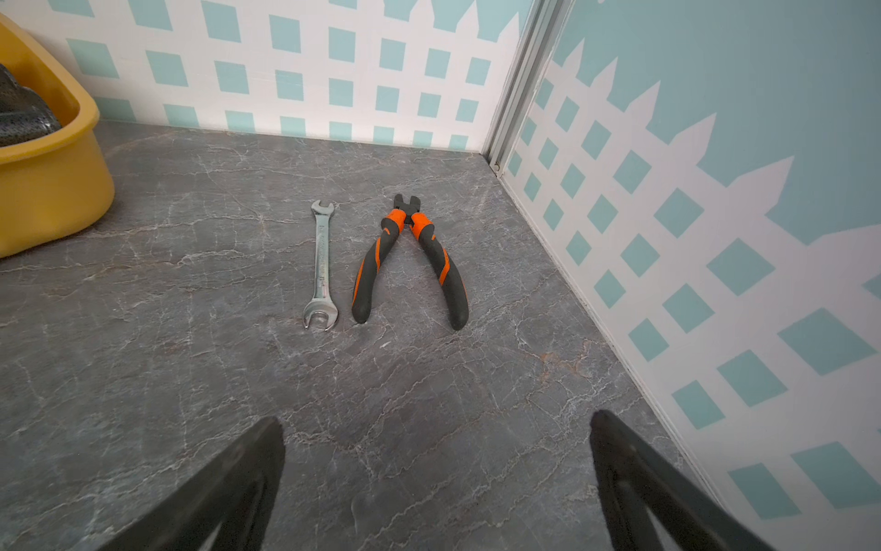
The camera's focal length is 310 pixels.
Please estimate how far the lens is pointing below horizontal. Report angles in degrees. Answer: Around 45°.
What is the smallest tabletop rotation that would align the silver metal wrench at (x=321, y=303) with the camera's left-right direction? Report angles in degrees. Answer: Around 76°.
